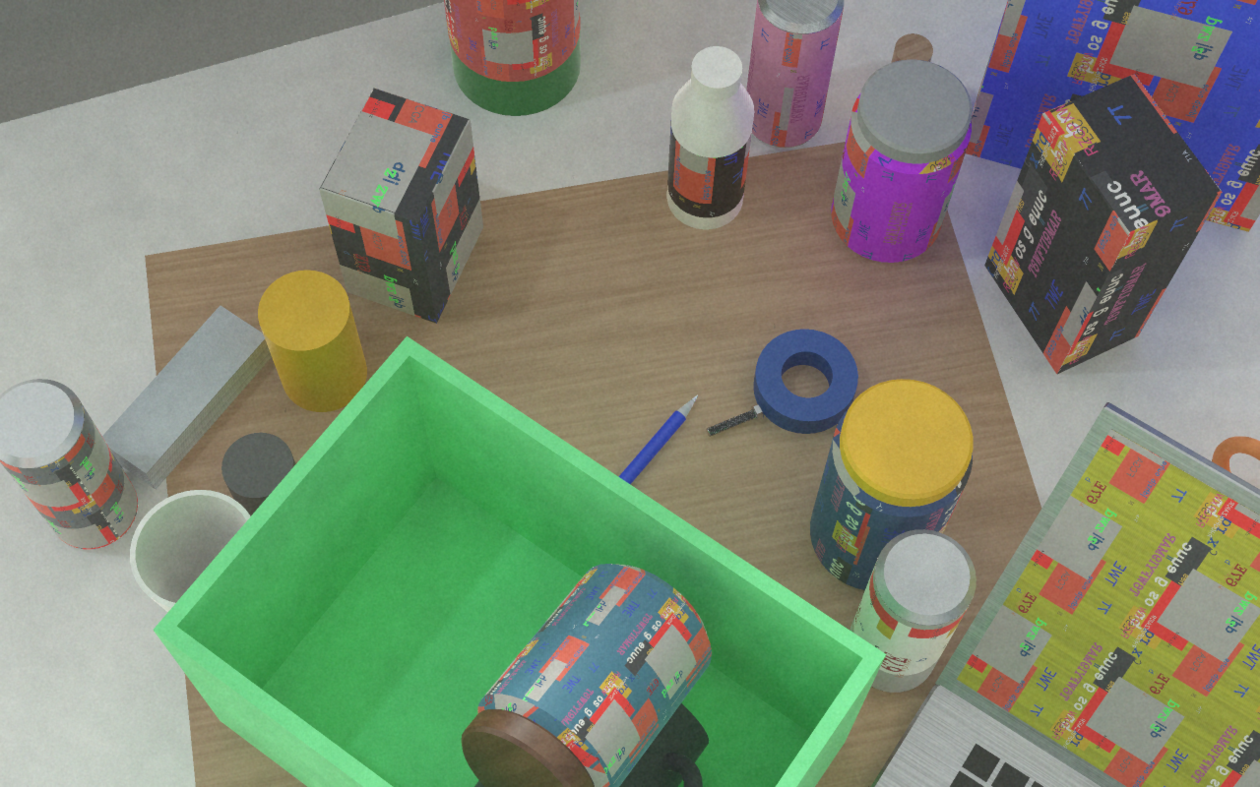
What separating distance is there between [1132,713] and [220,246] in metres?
0.634

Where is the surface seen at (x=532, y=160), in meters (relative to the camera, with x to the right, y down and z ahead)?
(-0.065, -0.156, 1.207)

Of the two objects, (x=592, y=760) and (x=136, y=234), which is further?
(x=136, y=234)

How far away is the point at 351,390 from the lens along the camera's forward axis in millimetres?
1118

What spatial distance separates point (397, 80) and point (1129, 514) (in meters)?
0.580

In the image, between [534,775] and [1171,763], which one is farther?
[1171,763]

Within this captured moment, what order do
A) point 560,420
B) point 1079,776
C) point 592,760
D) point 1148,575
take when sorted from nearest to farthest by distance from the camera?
1. point 592,760
2. point 1148,575
3. point 1079,776
4. point 560,420

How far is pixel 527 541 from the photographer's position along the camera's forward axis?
1.088 m

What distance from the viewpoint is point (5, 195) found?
1.191 meters

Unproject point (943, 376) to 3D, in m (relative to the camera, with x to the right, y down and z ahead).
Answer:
(0.198, -0.011, 1.142)

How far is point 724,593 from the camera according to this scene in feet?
3.084

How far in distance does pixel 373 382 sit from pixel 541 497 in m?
0.121

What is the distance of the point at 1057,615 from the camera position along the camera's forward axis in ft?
3.249

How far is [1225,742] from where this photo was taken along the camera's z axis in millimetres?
972

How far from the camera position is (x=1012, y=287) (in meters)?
1.150

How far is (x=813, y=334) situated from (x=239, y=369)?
357mm

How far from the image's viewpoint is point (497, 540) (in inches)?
42.83

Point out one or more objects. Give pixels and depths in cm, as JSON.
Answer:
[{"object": "cylinder", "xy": [313, 339], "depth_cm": 105.2}, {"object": "bottle", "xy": [710, 142], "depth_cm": 109.3}]
